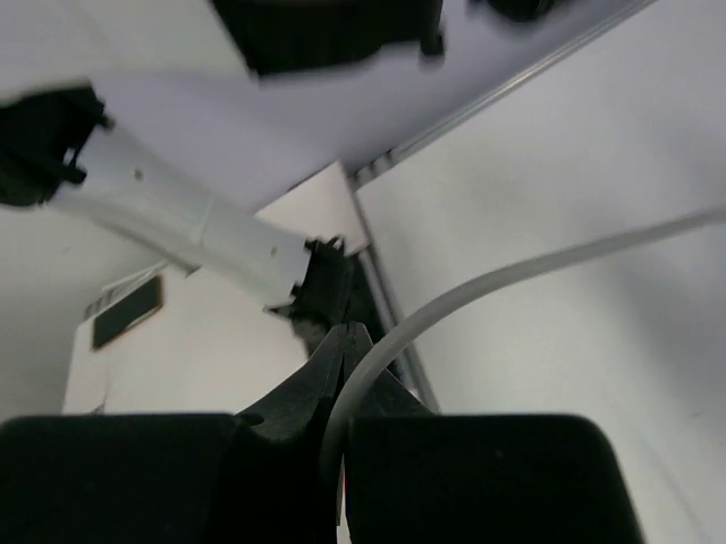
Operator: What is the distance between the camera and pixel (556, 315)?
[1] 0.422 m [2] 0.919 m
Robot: [1]
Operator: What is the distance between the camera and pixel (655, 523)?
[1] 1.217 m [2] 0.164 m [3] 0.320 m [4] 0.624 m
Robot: [3]
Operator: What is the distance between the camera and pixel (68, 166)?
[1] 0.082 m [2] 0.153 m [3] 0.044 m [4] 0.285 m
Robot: [4]
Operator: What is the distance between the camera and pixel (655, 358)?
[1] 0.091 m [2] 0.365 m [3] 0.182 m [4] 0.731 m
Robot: [2]
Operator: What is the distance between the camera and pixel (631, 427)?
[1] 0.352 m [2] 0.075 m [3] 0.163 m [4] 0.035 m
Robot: [1]
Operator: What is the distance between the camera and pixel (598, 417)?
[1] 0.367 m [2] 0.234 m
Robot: [1]
